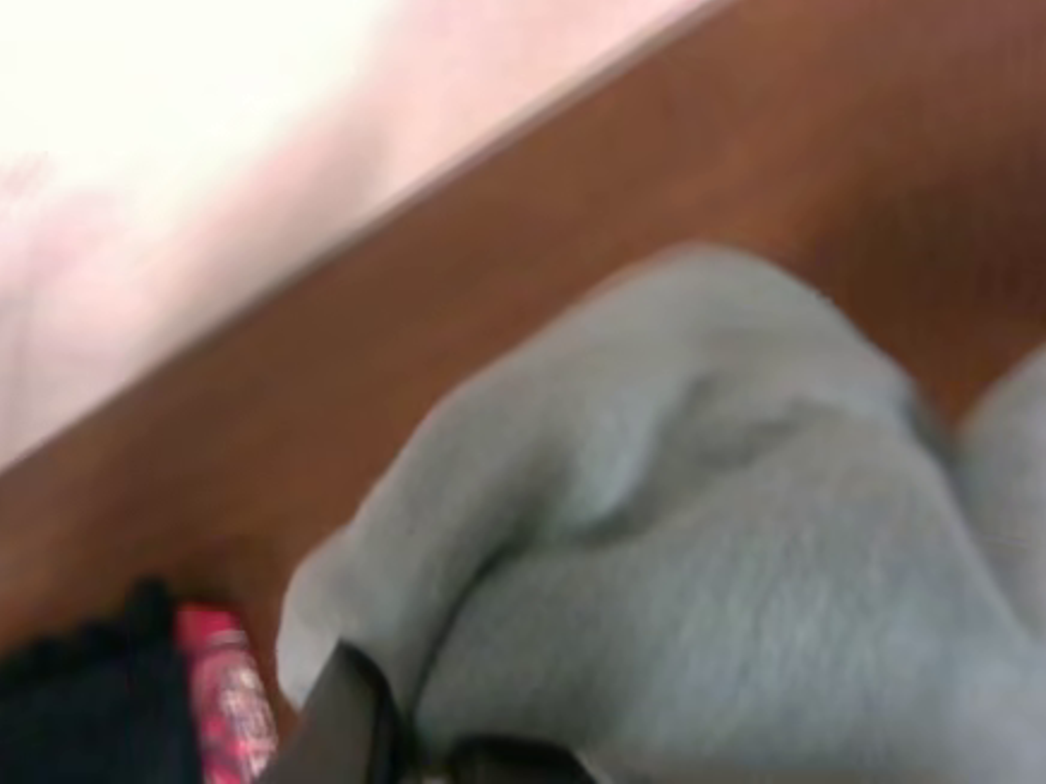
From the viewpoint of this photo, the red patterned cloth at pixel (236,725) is 39.6 cm away.
